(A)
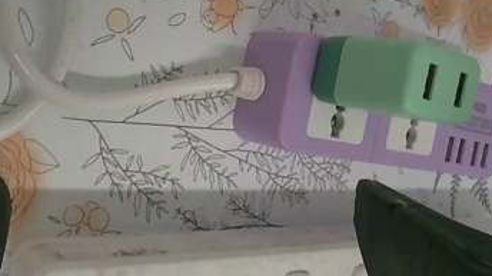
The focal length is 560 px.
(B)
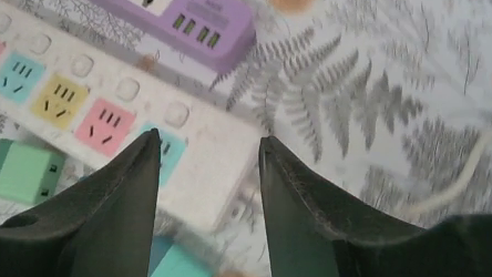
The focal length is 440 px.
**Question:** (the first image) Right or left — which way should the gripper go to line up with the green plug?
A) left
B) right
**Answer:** B) right

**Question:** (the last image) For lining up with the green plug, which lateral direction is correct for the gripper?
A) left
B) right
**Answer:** A) left

